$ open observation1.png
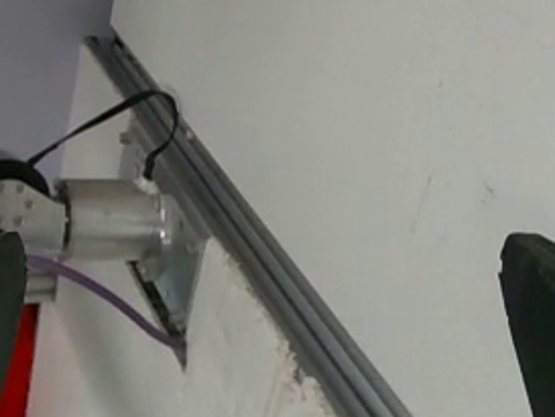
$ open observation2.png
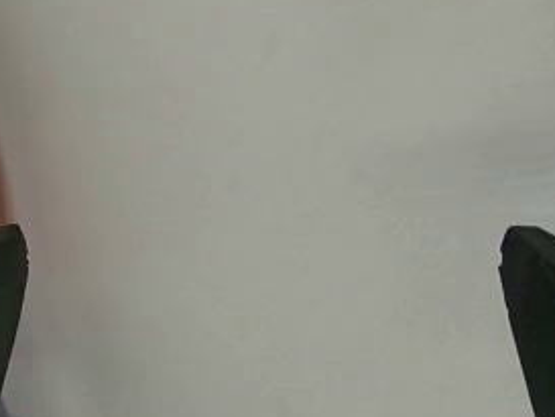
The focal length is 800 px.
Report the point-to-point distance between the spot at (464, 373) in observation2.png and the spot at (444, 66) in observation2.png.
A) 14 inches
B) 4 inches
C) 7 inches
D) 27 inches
B
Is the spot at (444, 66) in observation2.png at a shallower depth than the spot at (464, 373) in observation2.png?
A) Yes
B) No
A
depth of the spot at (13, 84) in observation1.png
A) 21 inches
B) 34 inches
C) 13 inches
B
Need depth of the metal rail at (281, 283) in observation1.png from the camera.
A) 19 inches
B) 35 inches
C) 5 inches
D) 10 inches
A
